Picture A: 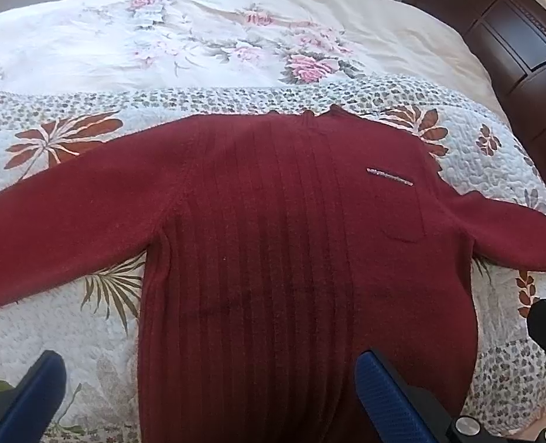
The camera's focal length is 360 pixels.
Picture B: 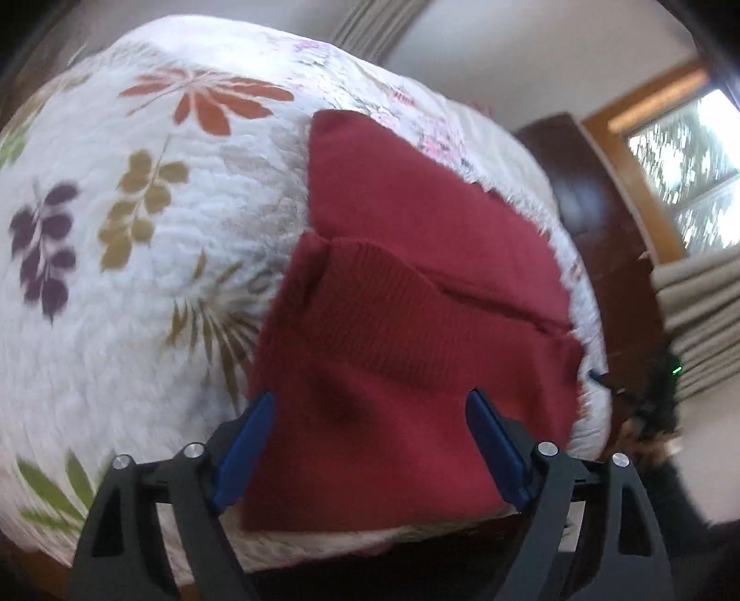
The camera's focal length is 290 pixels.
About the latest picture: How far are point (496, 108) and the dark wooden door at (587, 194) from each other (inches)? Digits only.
40.2
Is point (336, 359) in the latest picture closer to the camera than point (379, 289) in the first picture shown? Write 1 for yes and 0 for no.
1
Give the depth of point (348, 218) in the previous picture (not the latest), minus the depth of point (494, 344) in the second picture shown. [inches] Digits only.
7.7
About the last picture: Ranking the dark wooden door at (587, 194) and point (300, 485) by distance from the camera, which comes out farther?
dark wooden door at (587, 194)
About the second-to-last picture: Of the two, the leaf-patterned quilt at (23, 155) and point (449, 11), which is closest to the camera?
leaf-patterned quilt at (23, 155)
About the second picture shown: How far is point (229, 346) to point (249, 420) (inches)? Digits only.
2.8
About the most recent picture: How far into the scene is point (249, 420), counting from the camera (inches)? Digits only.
3.5
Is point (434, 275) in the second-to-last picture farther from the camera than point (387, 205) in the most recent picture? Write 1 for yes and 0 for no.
1
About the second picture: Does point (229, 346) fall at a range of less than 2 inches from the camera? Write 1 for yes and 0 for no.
0
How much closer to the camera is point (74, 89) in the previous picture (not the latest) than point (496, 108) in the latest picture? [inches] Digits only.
25.9
